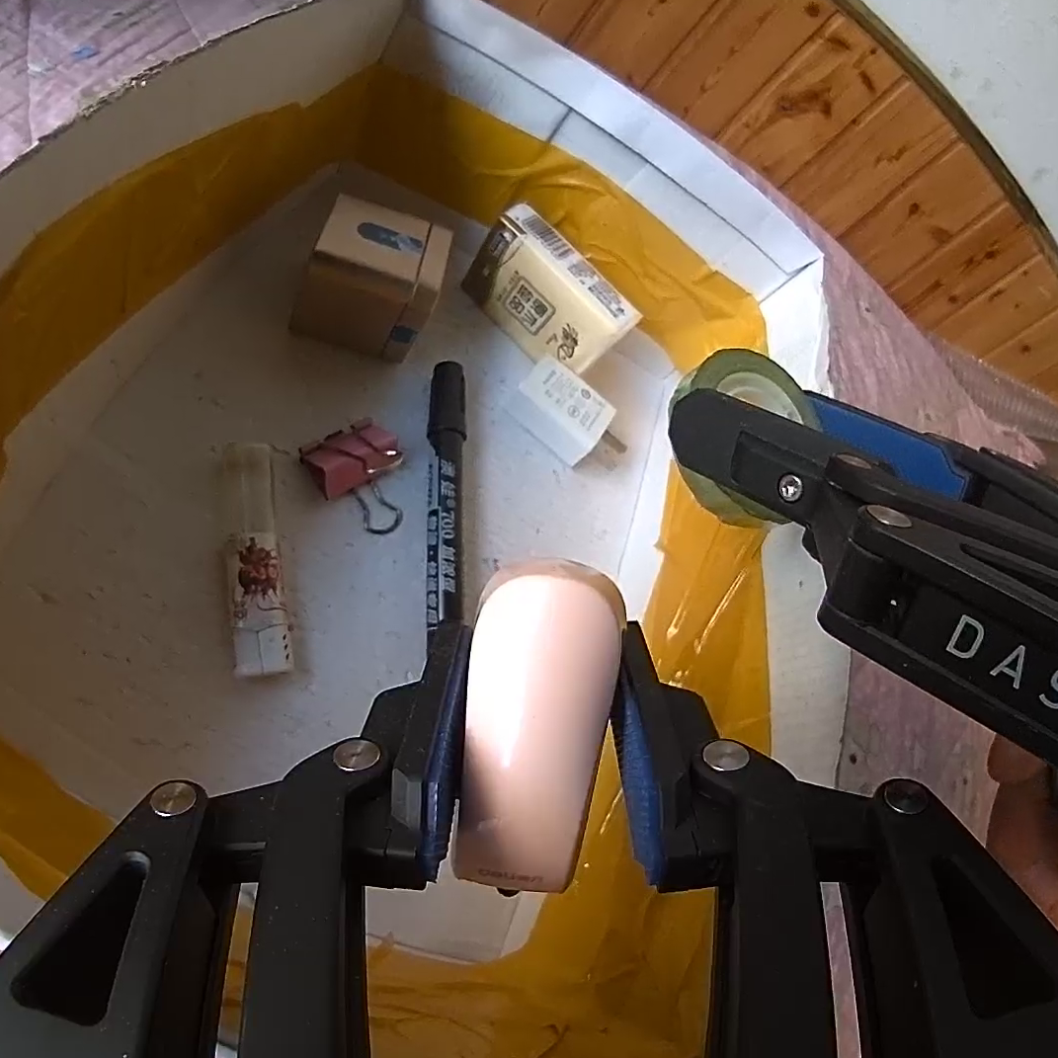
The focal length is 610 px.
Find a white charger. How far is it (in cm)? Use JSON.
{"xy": [570, 413], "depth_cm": 25.8}
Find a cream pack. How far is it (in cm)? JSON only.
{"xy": [550, 290], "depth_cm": 25.3}
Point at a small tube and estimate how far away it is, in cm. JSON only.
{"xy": [257, 555], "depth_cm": 18.3}
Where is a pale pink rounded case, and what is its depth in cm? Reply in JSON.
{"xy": [531, 716], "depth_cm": 8.5}
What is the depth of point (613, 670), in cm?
9.7
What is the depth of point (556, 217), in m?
0.270
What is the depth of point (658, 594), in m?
0.230
